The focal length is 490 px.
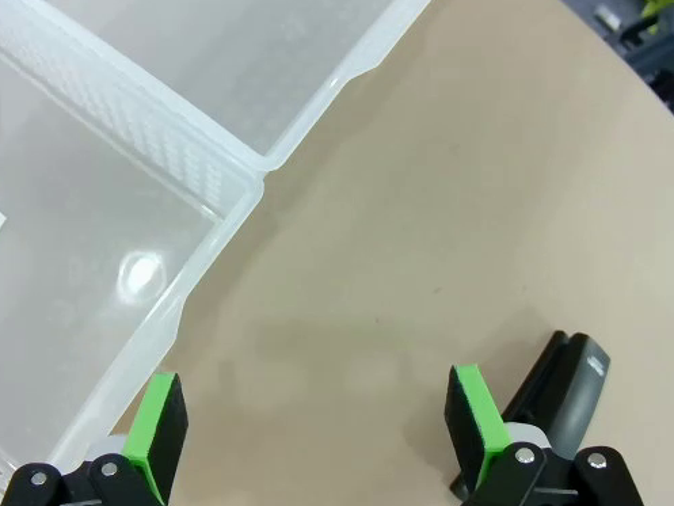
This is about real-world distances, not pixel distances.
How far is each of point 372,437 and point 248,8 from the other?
0.859 ft

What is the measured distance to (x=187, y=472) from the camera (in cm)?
23.7

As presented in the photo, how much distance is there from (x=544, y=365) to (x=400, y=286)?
0.340 feet

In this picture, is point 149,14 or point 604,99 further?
point 604,99

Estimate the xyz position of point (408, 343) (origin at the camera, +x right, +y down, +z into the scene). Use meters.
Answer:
(0.040, 0.051, 0.270)

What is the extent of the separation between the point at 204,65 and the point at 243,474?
22.9cm

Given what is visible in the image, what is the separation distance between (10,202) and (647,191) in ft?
1.41

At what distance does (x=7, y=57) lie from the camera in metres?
0.24

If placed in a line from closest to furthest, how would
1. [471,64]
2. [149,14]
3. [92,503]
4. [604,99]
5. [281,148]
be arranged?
[92,503] → [281,148] → [149,14] → [471,64] → [604,99]

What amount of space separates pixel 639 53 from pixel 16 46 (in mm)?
1504

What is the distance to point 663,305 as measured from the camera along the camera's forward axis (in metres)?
0.32

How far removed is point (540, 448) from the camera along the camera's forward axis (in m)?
0.10

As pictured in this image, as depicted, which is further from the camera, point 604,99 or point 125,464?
point 604,99

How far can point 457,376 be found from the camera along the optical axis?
0.413ft

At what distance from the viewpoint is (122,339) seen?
0.777 ft

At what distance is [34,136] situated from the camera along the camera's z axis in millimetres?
237

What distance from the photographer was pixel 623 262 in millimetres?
309

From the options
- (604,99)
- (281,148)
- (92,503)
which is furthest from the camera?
(604,99)

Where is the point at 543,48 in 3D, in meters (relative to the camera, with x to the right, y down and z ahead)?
(0.152, -0.148, 0.317)

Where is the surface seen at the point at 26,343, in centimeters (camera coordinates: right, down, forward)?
(-16.6, 5.0, 22.5)

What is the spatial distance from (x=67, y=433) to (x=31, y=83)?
20.2cm

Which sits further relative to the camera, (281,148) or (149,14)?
(149,14)

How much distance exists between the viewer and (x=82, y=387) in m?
0.23
